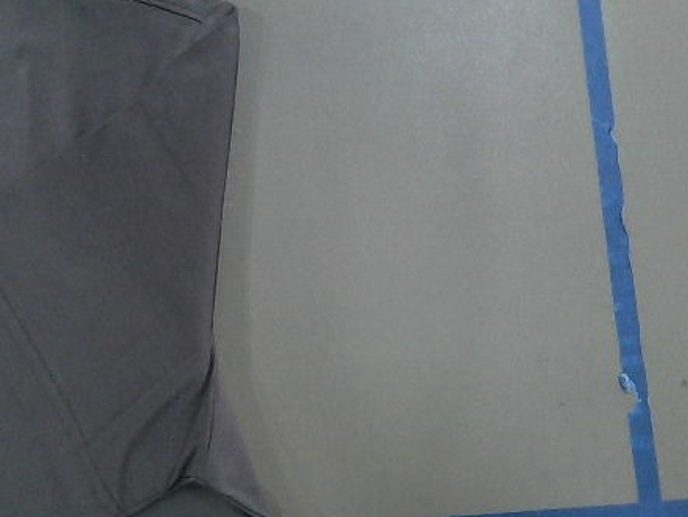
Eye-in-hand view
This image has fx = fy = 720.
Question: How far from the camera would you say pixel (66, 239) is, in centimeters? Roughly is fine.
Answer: ~36cm

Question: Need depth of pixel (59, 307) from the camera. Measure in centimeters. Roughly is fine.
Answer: ~36cm

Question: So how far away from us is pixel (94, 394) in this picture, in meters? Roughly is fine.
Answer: ~0.35m

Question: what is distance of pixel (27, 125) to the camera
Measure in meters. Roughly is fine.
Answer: ~0.37m

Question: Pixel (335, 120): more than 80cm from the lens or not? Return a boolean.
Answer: False

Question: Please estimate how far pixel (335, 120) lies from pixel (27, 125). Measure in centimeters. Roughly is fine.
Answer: ~16cm

